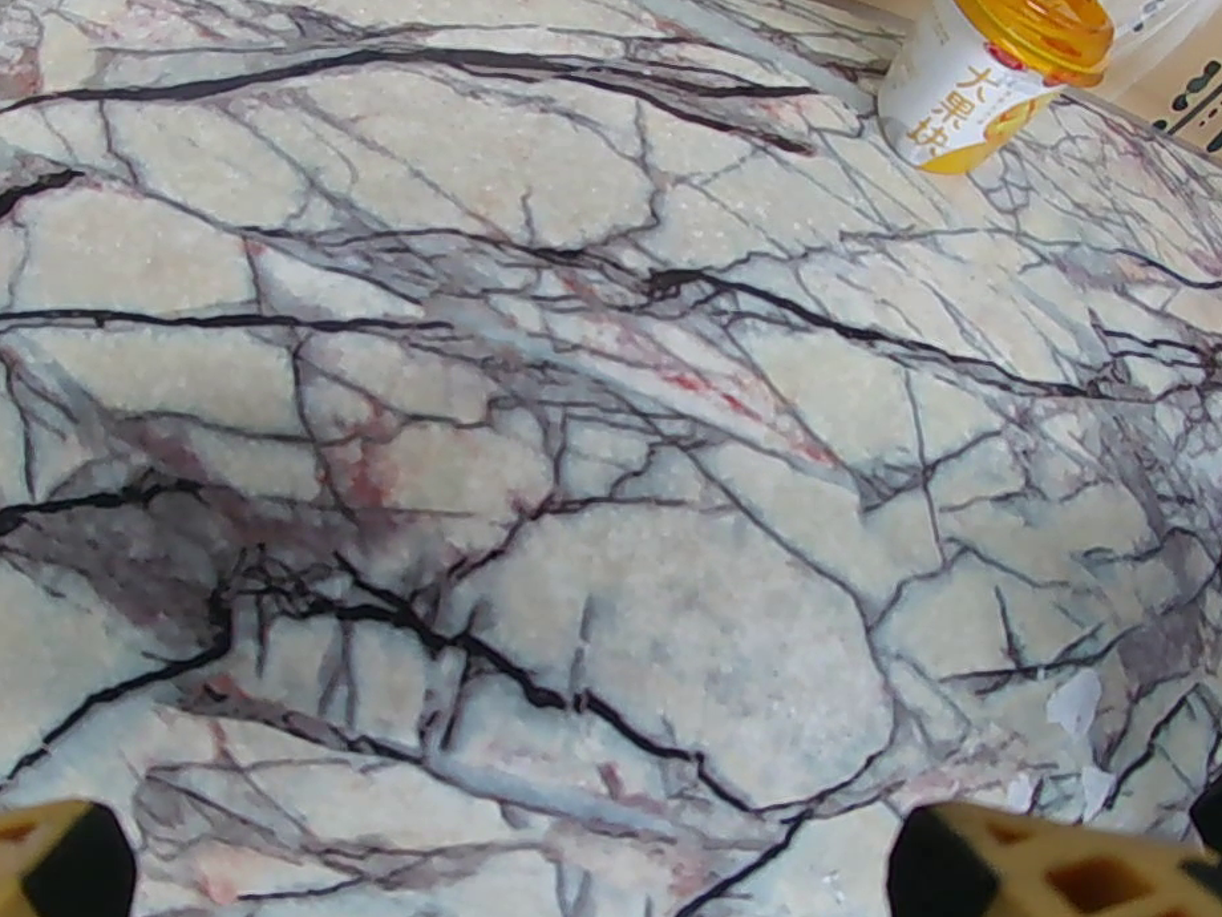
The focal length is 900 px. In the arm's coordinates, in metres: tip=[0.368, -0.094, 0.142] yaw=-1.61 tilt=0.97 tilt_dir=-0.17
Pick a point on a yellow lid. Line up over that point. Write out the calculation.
Yellow lid: pixel (1026, 3)
Where the gripper would land: (377, 845)
Gap right in the picture ≈ 0.224 m
Gap up in the picture ≈ 0.268 m
Picture right, in the arm's axes = (cos(yaw), sin(yaw)) = (cos(-1.61), sin(-1.61)) = (-0.039, -0.999)
Picture up, in the arm's axes = (-sin(yaw), cos(yaw)) = (0.999, -0.039)
Move = gap right * picture right + gap up * picture up = 0.224 * (-0.039, -0.999) + 0.268 * (0.999, -0.039) = (0.259, -0.234) m
Goal = tip + move = (0.368, -0.094) + (0.259, -0.234) = (0.627, -0.328) m
Length of the move = sqrt(0.259^2 + (-0.234)^2) = 0.349 m
Already lined up (within 0.02 m)? 0.349 >= 0.02, so no
